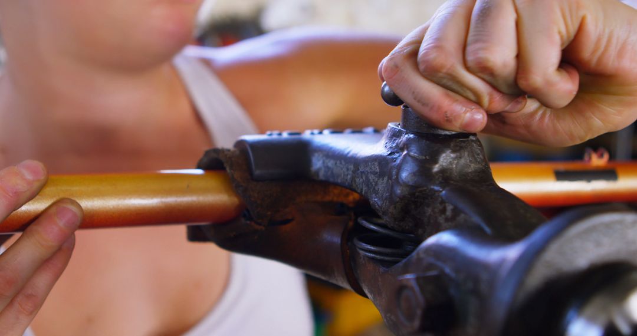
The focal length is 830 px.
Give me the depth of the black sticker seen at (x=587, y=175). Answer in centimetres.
52.3 cm
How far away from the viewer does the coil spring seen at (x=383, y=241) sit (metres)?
0.402 m
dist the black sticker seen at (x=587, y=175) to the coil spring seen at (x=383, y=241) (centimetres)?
18.6 cm
